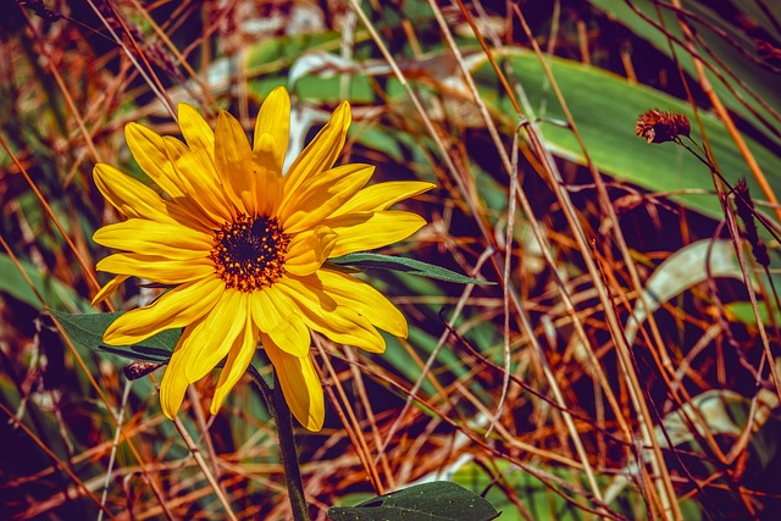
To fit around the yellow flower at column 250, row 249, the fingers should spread 4 inches.
